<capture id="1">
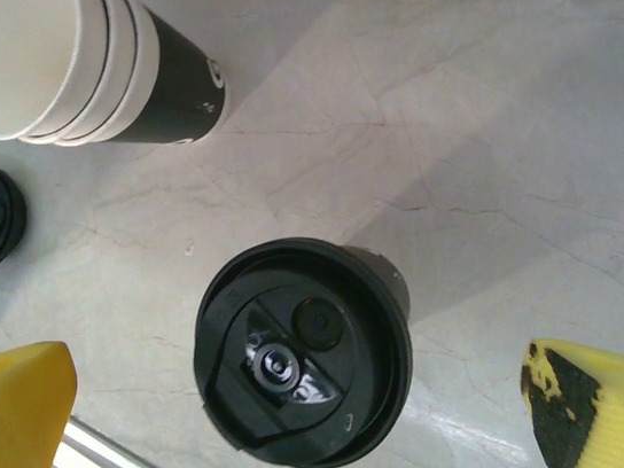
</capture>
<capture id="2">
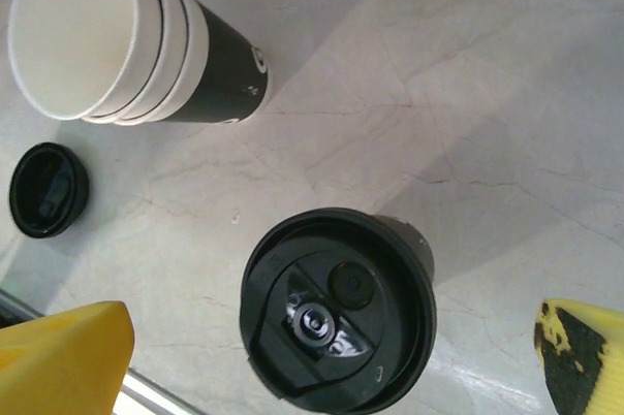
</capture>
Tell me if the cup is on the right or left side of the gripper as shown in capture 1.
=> left
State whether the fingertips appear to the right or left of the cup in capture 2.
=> right
